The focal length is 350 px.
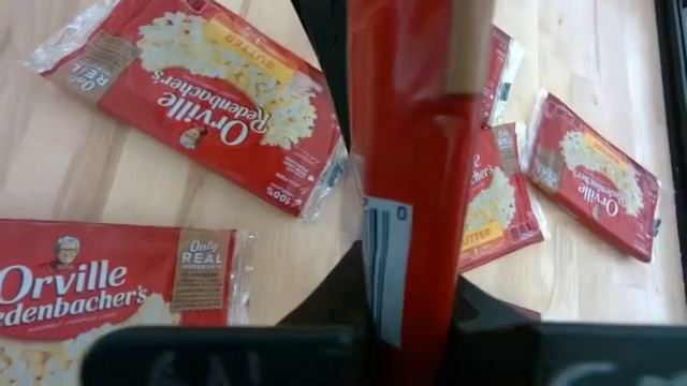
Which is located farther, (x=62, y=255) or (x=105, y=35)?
(x=105, y=35)

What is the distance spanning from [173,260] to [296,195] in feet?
0.263

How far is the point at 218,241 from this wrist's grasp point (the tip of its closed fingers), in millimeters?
131

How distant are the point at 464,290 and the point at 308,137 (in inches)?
7.06

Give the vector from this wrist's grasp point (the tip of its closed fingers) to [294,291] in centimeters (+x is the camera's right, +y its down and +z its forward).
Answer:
(-4.3, 4.2, 11.5)

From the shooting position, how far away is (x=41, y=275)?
16.9cm

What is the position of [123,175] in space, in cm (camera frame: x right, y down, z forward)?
(-12.9, -1.2, 20.2)

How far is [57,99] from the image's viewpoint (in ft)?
0.650

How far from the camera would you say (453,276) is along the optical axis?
0.204ft

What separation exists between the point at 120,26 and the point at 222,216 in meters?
0.129

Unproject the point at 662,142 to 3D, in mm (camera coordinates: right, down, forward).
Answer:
(375, -64, 409)

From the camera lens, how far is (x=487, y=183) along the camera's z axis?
27.9 cm

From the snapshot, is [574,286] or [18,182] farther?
[574,286]

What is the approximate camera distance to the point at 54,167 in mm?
191

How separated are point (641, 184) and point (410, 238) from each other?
417 millimetres

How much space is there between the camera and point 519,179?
295 millimetres

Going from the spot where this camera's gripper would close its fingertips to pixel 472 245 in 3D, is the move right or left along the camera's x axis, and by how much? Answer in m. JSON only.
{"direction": "right", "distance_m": 0.086}

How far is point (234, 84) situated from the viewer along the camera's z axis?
0.730 ft

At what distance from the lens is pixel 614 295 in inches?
12.97

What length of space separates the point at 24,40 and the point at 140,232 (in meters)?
0.130

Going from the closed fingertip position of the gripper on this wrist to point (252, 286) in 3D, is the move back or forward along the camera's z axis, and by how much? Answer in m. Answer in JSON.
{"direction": "forward", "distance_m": 0.107}

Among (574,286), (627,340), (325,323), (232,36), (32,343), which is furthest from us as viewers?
(574,286)

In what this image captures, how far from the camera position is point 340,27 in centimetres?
9.5

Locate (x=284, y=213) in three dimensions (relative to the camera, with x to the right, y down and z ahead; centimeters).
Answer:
(-4.0, 1.2, 23.1)

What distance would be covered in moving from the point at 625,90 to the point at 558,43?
10.8cm

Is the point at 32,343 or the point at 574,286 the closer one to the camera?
the point at 32,343

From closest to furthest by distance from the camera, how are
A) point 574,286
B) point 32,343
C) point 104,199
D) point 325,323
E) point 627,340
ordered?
point 627,340 < point 325,323 < point 32,343 < point 104,199 < point 574,286
